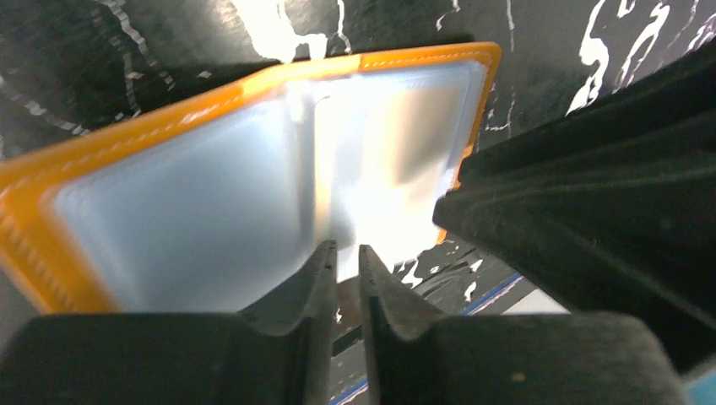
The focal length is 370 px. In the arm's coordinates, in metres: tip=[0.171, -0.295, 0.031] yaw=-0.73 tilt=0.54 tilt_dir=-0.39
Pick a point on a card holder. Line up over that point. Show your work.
Card holder: at (170, 213)
Spot straight below the gripper: (340, 241)
Gap right in the picture ≈ -0.057 m
Gap up in the picture ≈ 0.038 m
Picture right, in the arm's axes = (cos(yaw), sin(yaw)) = (cos(-0.73), sin(-0.73)) = (0.745, -0.667)
Picture up, in the arm's axes = (-sin(yaw), cos(yaw)) = (0.667, 0.745)
Move = gap right × picture right + gap up × picture up = -0.057 × (0.745, -0.667) + 0.038 × (0.667, 0.745) = (-0.017, 0.066) m
Target = tip + move = (0.171, -0.295) + (-0.017, 0.066) = (0.154, -0.229) m
Distance to move = √((-0.017)² + 0.066²) = 0.068 m
Lined up before moving (within 0.02 m)? 0.068 ≥ 0.02, so no
